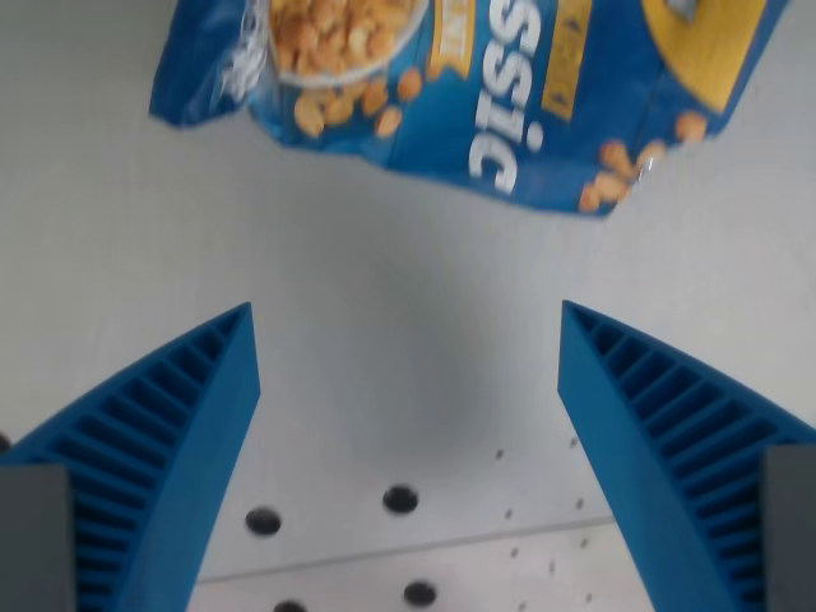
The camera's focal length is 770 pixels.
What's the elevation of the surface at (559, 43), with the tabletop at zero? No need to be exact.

~0.02 m.

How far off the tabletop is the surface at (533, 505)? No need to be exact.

~0.00 m.

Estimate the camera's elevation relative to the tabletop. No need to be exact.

~0.31 m.

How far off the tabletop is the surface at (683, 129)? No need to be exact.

~0.04 m.

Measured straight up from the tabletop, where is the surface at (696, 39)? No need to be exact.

~0.03 m.

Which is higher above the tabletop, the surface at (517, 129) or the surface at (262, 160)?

The surface at (517, 129).

